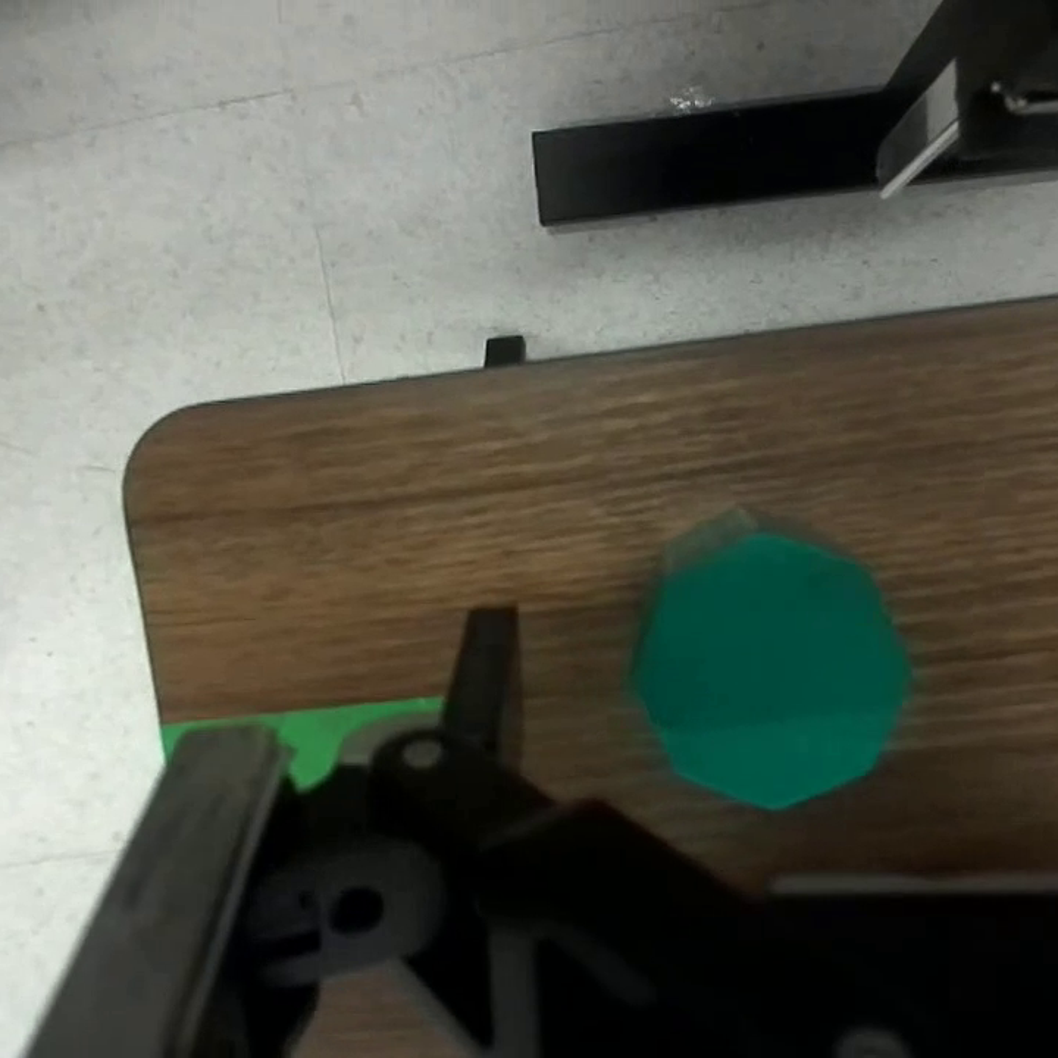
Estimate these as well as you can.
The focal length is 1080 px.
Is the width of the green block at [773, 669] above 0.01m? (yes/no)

Yes

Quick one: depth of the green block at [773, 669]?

It's about 0.15m away.

